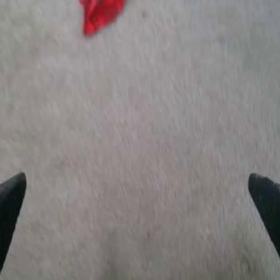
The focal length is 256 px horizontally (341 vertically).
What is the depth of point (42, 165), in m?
0.249
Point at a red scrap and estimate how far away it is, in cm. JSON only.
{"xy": [102, 7], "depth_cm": 34.6}
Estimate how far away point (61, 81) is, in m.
0.295
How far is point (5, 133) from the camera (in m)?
0.265
